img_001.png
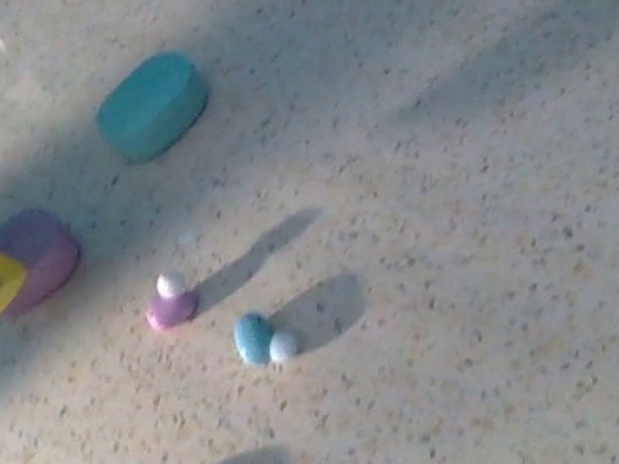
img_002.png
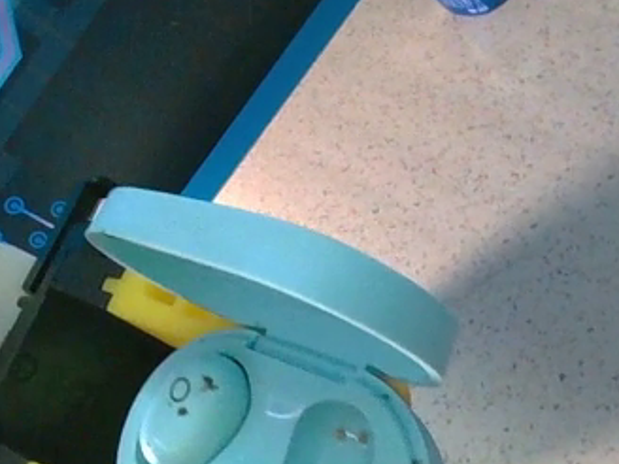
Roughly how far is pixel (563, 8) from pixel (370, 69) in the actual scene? 16.4 cm
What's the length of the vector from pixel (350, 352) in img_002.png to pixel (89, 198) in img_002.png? 9.8 cm
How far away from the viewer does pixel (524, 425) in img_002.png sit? 39.3 cm
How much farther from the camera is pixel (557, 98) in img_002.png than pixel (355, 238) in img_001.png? 17.0 cm
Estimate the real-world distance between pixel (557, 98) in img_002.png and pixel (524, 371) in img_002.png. 18.1 cm
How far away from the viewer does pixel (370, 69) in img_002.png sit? 62.6 cm
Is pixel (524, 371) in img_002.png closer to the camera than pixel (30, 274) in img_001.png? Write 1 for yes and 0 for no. 0
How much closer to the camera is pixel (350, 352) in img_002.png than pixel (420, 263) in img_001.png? 18.6 cm
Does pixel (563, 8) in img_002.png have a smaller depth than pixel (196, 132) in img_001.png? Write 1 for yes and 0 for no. 0
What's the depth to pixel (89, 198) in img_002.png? 18.2 cm
